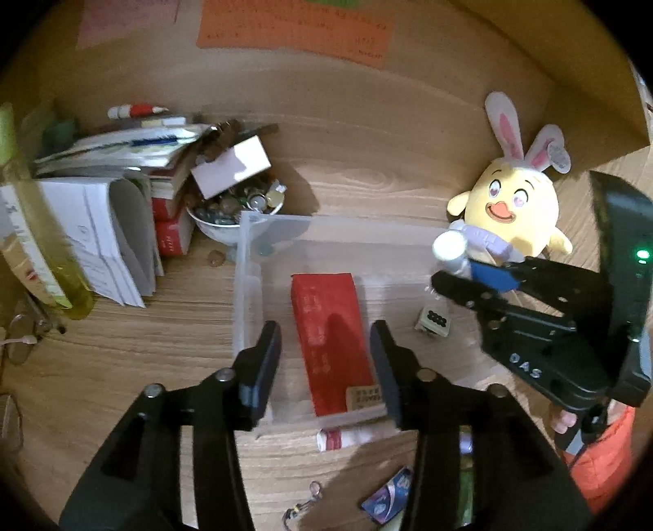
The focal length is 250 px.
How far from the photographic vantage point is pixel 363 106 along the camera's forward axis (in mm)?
256

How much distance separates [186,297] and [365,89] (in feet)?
0.98

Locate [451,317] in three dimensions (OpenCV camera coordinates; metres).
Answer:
(0.148, 0.062, 0.266)

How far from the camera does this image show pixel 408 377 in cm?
7.9

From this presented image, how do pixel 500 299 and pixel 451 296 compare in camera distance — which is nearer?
pixel 500 299

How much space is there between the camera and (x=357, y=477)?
0.14m

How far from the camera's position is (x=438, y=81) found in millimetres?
235

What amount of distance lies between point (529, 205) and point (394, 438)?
0.32 meters

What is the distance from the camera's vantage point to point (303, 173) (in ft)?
1.02

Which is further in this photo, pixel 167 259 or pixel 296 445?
pixel 167 259

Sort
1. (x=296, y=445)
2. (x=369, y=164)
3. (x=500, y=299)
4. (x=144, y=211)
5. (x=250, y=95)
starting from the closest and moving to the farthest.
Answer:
(x=500, y=299)
(x=296, y=445)
(x=144, y=211)
(x=250, y=95)
(x=369, y=164)

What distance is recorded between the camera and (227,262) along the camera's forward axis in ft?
0.84

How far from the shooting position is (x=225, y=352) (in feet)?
0.62

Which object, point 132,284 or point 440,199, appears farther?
point 440,199

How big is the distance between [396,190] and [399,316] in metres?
0.20

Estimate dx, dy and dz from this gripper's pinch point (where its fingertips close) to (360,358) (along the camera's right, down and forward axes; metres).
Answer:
(0.029, 0.043, 0.066)

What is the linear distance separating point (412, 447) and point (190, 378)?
0.625 ft

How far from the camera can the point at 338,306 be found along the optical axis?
0.21 m

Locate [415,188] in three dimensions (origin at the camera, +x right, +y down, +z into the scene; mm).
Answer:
(137, -117, 359)

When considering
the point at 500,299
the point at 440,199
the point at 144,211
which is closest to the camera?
the point at 500,299

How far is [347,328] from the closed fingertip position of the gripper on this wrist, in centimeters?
8.0

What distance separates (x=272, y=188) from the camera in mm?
258

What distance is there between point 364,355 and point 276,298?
9.8cm

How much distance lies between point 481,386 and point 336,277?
0.20 meters

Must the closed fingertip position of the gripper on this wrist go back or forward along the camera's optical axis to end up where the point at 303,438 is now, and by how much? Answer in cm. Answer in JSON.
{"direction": "forward", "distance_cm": 2.4}

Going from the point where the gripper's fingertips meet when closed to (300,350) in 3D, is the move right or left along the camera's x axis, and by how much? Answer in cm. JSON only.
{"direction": "left", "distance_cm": 2.2}

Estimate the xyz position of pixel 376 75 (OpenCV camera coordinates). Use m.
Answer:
(0.059, -0.220, 0.228)
